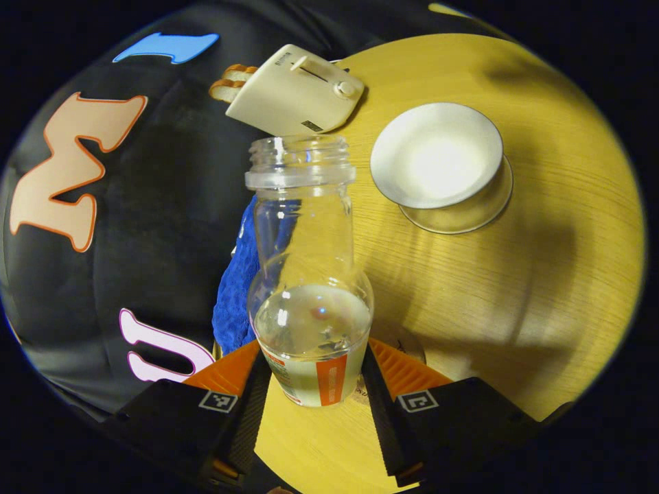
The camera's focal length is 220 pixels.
For the spot at pixel x=268, y=116 and the teacup at x=436, y=154, which is farther from the camera?
Answer: the spot at pixel x=268, y=116
What's the spatial distance between the spot at pixel x=416, y=227 and the spot at pixel x=477, y=337 in cm?
Answer: ~10.5 cm
Between the teacup at x=436, y=154 and the cream two-slot toaster at x=290, y=92, how far is it in cm?
Answer: ~19.9 cm
Need the closer of the cream two-slot toaster at x=290, y=92 and the spot at pixel x=416, y=227 to the camera.
Answer: the spot at pixel x=416, y=227
